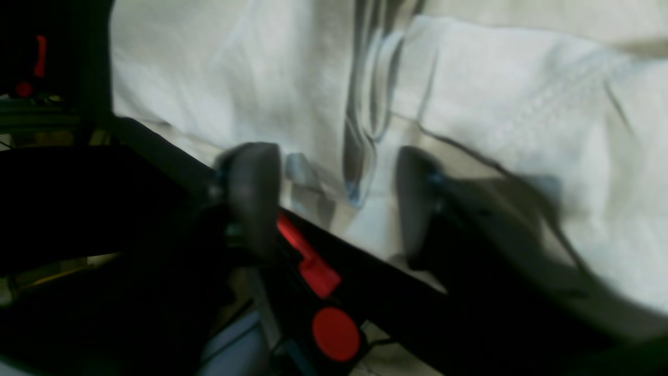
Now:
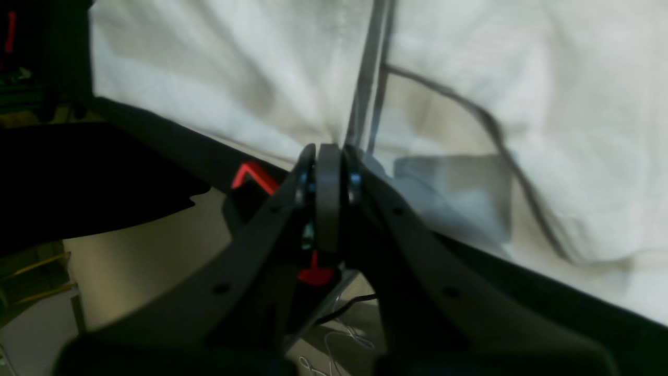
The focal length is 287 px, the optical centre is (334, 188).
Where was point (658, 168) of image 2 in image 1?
out of view
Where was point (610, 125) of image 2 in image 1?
out of view
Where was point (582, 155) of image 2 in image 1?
[647, 241]
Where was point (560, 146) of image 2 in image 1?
[621, 228]
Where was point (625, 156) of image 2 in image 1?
out of view
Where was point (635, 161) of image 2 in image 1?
out of view
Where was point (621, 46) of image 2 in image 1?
out of view
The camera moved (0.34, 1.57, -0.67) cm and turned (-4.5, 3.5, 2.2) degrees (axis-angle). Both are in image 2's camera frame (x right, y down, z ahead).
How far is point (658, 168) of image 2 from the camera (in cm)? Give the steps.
Same point in image 1: out of view, so can't triangulate
Estimated depth ≈ 8.2 cm
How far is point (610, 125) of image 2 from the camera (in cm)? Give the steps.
Same point in image 1: out of view, so can't triangulate
Estimated depth ≈ 8.5 cm
